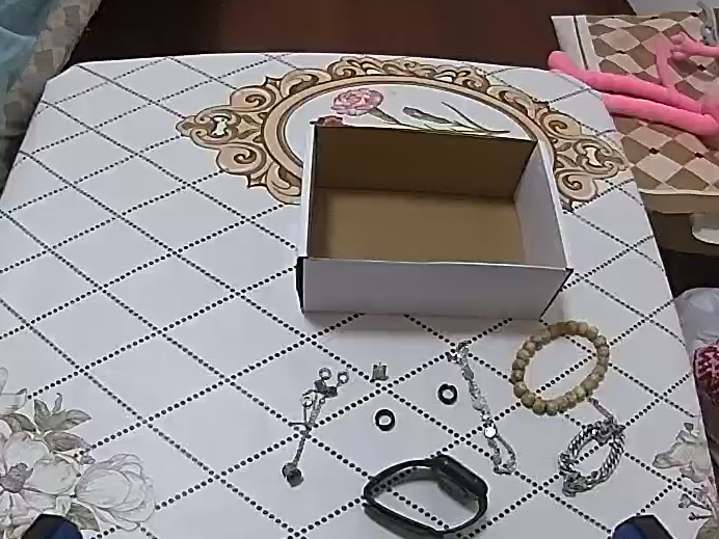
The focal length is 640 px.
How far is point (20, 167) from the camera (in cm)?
50.4
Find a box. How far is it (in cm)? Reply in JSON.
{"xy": [416, 221], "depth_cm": 49.1}
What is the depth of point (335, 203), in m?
0.495
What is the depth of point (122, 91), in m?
0.552
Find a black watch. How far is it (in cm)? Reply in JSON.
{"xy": [450, 474], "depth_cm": 39.3}
